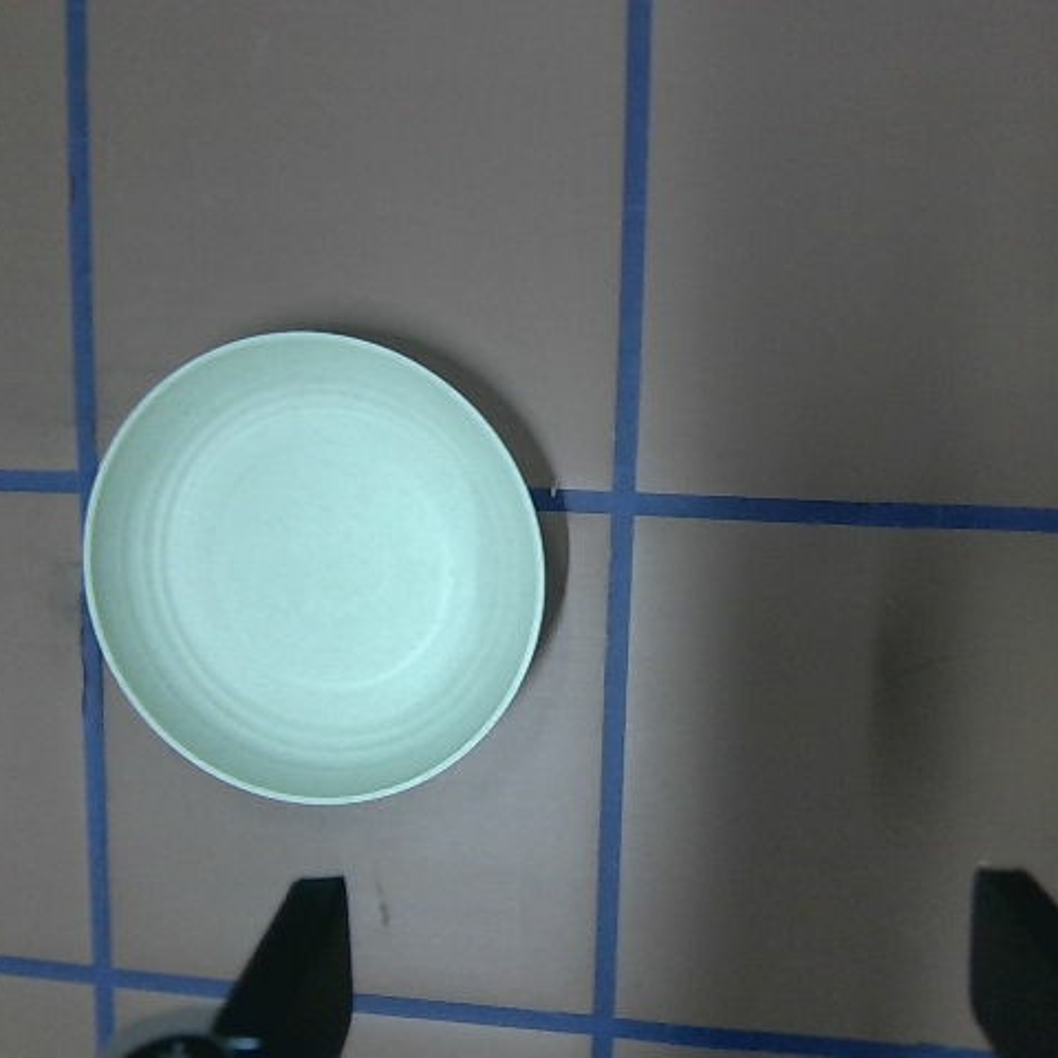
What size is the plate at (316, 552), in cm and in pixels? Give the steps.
Physical size: about 19.9 cm
Edges: (314, 333), (314, 801)
Apparent size = 801 - 333 = 468 px
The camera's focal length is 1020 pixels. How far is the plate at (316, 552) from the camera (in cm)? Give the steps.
Distance = focal length * physical size / apparent size = 1020 * 19.9 / 468 = 43.4 cm
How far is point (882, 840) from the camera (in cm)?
44.2
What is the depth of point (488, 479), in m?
0.432
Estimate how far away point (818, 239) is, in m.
0.417
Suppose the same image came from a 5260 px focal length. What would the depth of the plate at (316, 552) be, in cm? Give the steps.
Distance = focal length * physical size / apparent size = 5260 * 19.9 / 468 = 223.7 cm
